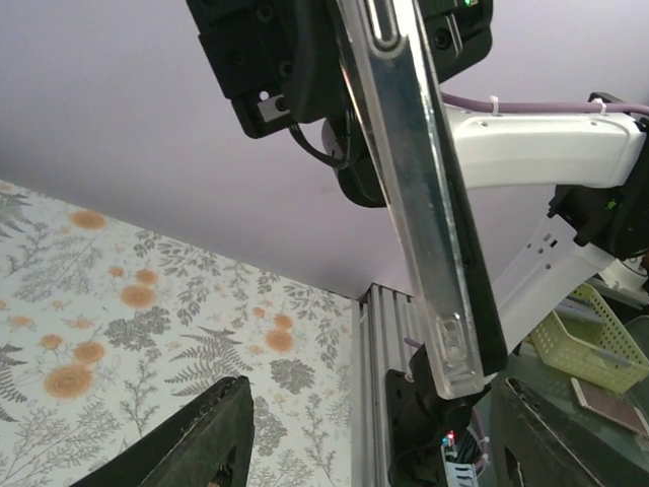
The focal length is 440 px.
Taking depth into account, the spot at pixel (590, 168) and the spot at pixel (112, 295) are 56.0 cm apart.
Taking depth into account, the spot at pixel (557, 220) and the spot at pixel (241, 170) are 49.0 cm apart.
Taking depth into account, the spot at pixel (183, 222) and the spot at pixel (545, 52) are 63.2 cm apart.
